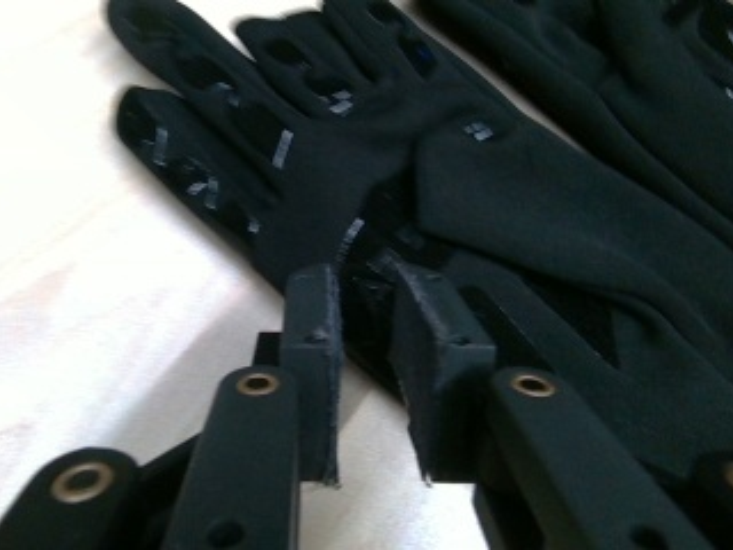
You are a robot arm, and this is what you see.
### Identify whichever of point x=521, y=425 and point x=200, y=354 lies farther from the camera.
point x=200, y=354

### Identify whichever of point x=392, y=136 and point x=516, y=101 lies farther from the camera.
point x=516, y=101

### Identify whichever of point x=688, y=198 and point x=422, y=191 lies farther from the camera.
point x=688, y=198

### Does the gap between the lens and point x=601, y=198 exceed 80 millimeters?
yep

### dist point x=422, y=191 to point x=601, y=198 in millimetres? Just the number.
56

